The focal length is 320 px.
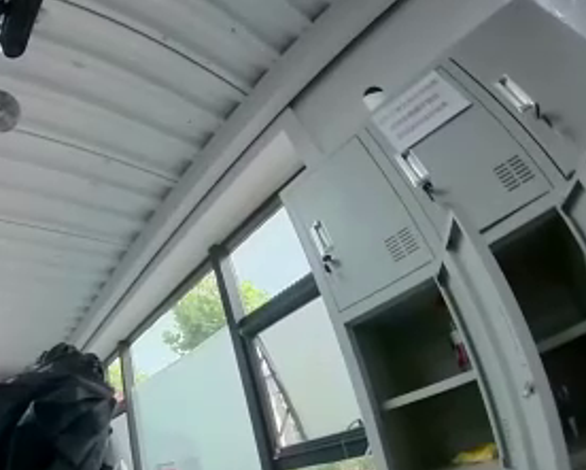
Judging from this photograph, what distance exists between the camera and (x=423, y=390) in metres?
0.686

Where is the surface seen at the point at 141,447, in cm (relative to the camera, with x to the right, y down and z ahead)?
(-140.5, 199.0, 236.7)

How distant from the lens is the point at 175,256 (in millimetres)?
2386

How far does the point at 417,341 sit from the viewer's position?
41.30 inches

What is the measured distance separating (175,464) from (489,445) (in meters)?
1.360

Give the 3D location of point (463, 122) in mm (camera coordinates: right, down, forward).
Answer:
(401, -277, 792)

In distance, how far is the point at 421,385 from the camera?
3.219 feet

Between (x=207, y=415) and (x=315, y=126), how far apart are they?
1995 millimetres

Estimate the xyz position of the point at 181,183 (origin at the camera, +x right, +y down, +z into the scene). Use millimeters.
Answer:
(-746, -381, 2229)

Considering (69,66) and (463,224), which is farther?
(69,66)

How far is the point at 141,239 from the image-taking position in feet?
7.988

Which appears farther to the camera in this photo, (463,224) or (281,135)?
(281,135)

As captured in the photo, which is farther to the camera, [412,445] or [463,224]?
[412,445]

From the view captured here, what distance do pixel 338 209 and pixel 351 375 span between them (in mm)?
442

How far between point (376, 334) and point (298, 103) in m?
1.426

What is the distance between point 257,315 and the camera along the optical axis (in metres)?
1.979

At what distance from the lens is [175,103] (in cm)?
186.3

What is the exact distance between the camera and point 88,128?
1.705 metres

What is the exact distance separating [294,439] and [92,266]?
2221mm

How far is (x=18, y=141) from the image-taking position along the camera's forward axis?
4.968ft

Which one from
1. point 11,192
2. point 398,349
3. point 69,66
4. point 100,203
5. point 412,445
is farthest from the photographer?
point 100,203

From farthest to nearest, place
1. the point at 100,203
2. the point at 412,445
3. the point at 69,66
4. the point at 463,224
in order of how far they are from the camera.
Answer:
the point at 100,203 > the point at 69,66 > the point at 412,445 > the point at 463,224

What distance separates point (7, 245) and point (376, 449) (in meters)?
2.736
